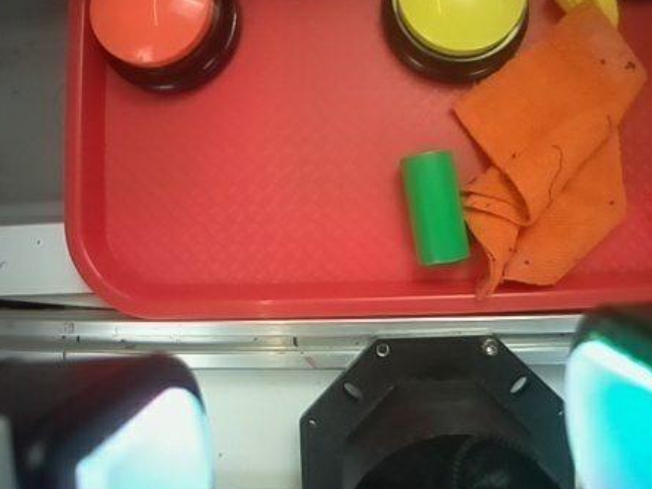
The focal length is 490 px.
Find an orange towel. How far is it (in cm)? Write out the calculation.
Location: (544, 116)
Opposite edges: (545, 38), (566, 271)
Size in the image = sqrt((566 - 545)**2 + (271 - 38)**2) = 234 px
Actual size ~ 12.6 cm
Distance = focal length * actual size / size in the image = 490 * 12.6 / 234 = 26.4 cm
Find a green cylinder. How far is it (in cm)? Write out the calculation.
Location: (431, 182)
Opposite edges: (425, 153), (445, 263)
Size in the image = sqrt((445 - 425)**2 + (263 - 153)**2) = 112 px
Actual size ~ 5.8 cm
Distance = focal length * actual size / size in the image = 490 * 5.8 / 112 = 25.4 cm
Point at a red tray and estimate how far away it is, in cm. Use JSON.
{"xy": [242, 196], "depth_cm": 27.9}
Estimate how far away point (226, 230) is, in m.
0.28
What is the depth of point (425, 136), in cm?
28.0
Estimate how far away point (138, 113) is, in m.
0.28
